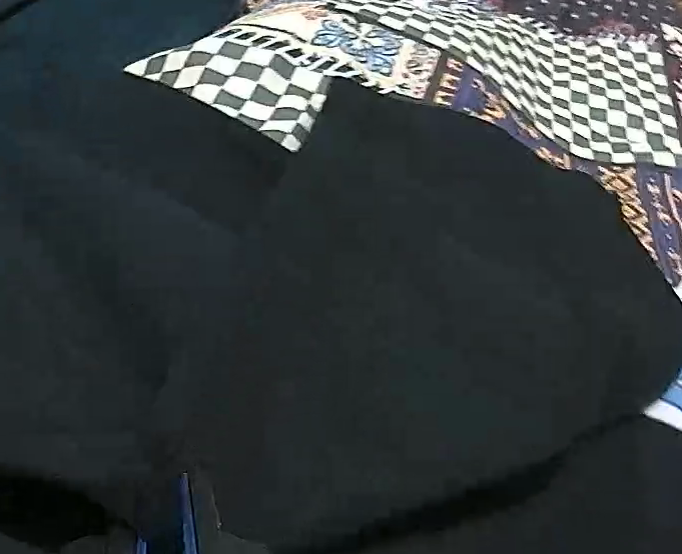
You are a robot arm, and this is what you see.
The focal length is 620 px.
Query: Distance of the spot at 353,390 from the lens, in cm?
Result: 15.1
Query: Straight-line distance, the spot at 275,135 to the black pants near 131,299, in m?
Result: 0.155
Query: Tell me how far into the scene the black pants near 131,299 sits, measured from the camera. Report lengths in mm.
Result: 151
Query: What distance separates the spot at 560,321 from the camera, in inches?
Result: 7.7
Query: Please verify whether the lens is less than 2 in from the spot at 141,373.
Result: No.
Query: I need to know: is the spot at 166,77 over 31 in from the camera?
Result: No.
